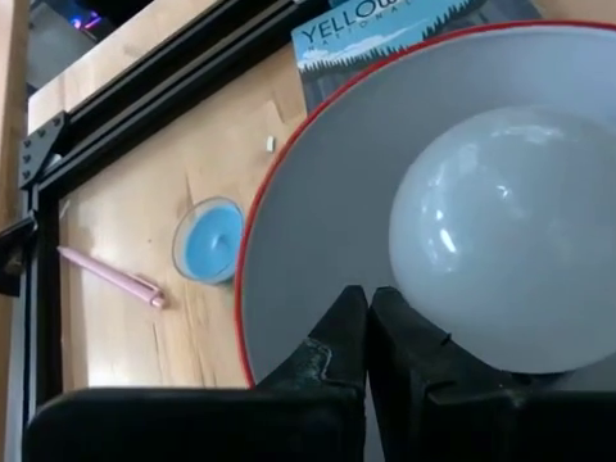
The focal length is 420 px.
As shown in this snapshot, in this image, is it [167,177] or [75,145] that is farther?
[75,145]

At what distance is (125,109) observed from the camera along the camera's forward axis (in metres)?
0.37

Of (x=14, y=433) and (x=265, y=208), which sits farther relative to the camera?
(x=14, y=433)

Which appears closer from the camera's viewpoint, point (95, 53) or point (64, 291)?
point (64, 291)

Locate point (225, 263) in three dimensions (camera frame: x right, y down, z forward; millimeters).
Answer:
(-46, 18, 236)

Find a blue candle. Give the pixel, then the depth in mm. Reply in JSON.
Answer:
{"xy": [208, 240], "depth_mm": 247}

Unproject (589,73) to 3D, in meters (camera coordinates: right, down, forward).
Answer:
(0.077, -0.043, 0.109)

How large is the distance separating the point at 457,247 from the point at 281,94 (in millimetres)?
257

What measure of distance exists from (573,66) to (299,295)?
10.1 cm

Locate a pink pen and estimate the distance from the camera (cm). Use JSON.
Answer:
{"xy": [109, 272], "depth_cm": 32.4}

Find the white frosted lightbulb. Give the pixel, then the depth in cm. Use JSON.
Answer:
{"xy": [533, 244], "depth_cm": 7.7}

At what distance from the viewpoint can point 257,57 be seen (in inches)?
13.03

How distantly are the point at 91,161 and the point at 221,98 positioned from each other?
0.13m

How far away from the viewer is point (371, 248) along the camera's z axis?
0.13 metres

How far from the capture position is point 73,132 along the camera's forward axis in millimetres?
395

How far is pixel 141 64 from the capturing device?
37.5cm

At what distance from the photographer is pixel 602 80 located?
0.11 m

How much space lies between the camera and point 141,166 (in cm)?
35.7

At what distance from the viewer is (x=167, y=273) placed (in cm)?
30.3

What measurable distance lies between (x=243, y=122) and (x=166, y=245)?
10.9cm
